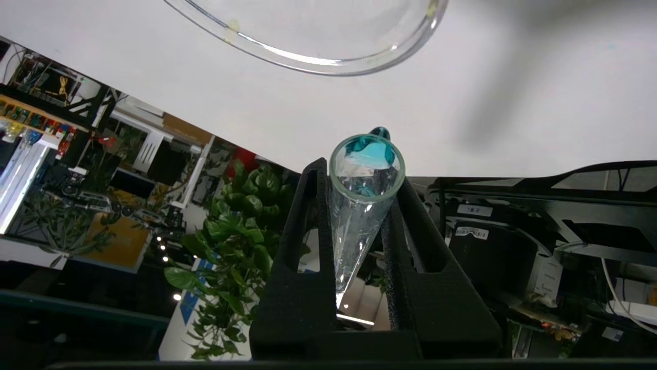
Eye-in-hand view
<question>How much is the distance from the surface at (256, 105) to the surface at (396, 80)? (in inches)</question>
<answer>6.4 inches</answer>
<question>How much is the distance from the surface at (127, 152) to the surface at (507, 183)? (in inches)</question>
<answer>109.1 inches</answer>
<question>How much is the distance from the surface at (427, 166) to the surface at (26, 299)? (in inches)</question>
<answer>167.4 inches</answer>
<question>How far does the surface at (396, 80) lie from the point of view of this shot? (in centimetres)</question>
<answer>18.2 centimetres</answer>
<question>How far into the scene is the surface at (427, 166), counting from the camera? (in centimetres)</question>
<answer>29.7 centimetres</answer>
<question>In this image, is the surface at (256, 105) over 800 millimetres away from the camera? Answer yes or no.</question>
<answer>no</answer>
